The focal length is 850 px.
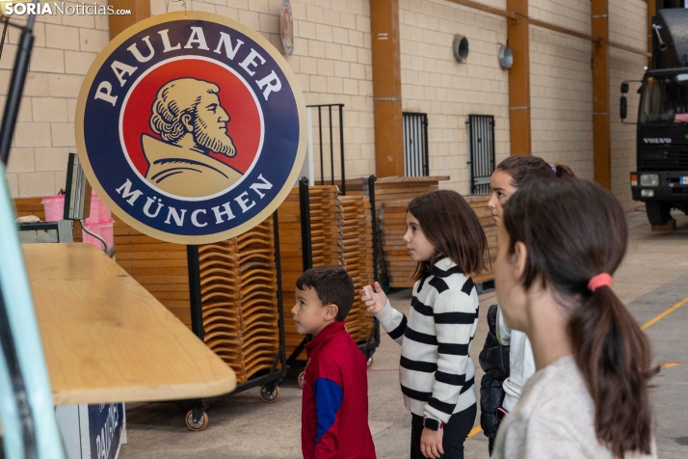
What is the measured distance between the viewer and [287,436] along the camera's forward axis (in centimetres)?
519

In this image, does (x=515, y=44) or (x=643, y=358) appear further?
(x=515, y=44)

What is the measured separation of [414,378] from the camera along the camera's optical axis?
3.02 meters

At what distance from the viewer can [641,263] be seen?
12.7m

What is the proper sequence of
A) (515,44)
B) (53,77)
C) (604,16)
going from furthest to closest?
1. (604,16)
2. (515,44)
3. (53,77)

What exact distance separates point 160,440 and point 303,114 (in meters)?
3.08

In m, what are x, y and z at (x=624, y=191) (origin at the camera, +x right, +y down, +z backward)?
(7.15, -0.97, -21.64)

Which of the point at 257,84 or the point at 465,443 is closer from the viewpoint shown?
the point at 257,84

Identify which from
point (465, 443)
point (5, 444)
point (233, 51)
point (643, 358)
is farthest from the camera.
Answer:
point (465, 443)

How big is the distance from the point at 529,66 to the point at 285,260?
1149 centimetres

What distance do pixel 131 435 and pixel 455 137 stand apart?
9736mm

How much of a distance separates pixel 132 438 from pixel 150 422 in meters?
0.31

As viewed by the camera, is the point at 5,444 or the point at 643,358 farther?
the point at 643,358

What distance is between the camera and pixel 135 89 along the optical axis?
275cm

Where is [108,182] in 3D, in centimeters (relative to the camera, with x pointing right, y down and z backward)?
(-75, -15, -272)

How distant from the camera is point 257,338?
579cm

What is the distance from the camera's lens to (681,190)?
49.1 ft

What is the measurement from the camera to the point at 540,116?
685 inches

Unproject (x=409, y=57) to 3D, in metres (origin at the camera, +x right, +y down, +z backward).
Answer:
(0.97, -2.55, -12.62)

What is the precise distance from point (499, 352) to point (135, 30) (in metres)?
1.57

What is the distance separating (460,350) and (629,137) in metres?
21.1

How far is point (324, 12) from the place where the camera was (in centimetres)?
1097

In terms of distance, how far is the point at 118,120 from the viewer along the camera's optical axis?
275 centimetres
